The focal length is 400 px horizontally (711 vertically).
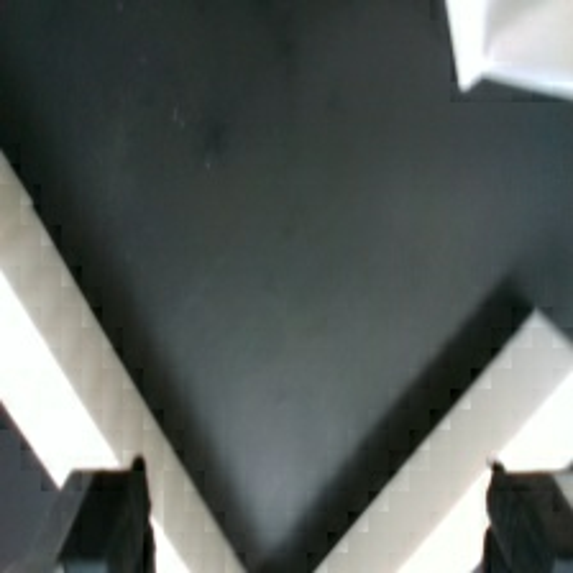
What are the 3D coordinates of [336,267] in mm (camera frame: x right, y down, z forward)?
(20, -4, 172)

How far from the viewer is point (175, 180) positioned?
0.521ft

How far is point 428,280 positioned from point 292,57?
0.079 meters

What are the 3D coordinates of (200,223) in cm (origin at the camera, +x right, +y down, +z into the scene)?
(-3.6, -1.3, 16.3)

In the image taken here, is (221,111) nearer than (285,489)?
Yes

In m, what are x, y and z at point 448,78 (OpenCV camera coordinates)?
(0.063, -0.046, 0.161)

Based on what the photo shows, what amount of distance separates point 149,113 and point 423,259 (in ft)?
0.383

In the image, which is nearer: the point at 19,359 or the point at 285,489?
the point at 19,359

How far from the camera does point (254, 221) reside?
0.165 metres

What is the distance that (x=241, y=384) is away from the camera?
17.8cm

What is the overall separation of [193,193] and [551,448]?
155 millimetres

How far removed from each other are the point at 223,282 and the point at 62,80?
72 mm

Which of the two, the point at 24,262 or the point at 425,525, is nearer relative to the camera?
the point at 24,262

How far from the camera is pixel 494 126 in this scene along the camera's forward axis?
16.6 centimetres

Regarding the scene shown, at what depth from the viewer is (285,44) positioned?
153 millimetres

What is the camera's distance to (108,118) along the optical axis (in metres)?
0.152

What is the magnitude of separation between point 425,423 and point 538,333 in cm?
5.3

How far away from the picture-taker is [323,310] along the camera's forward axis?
17.5 centimetres

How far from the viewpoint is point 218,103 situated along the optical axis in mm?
155

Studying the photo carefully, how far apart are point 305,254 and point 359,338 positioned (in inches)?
1.31

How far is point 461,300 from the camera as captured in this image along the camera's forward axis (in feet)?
0.591
